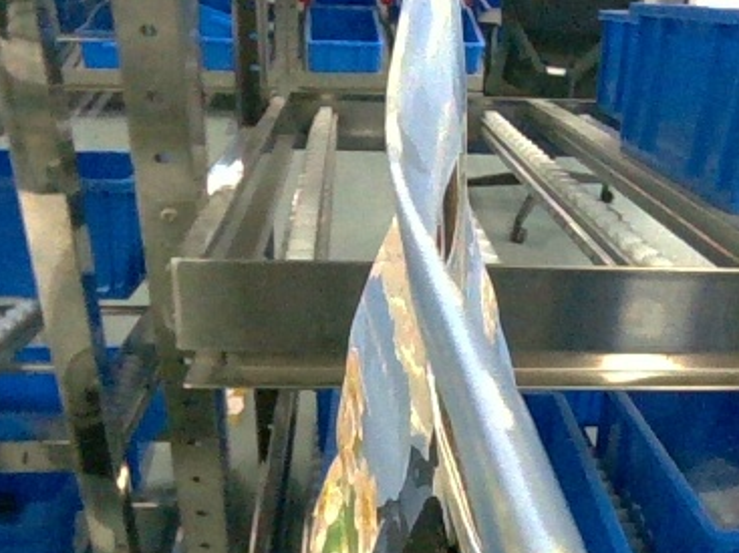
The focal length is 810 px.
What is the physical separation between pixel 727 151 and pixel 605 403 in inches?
24.33

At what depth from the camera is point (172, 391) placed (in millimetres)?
770

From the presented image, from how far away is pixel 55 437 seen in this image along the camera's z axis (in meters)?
0.775

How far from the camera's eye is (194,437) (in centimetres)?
80.9

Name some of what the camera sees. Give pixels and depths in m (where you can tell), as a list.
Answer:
- conveyor [574, 179]
- glossy flower gift bag [341, 513]: 0.148 m

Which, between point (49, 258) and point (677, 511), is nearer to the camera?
point (49, 258)

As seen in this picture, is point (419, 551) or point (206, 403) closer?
point (419, 551)

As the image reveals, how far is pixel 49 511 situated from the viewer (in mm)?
1013

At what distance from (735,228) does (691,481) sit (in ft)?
2.274

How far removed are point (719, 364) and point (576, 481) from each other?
492 mm

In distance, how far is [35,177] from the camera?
622 mm

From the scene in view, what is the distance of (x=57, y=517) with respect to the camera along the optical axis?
1.019 metres

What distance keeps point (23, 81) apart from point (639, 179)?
650mm

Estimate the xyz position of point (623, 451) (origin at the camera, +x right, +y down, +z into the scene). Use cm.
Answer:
(37.8, 26.2, 117.9)

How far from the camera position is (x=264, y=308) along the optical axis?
1.828ft

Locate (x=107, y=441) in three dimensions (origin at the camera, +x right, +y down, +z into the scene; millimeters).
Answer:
(-249, 158, 763)

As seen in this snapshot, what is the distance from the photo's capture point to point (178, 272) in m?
0.549
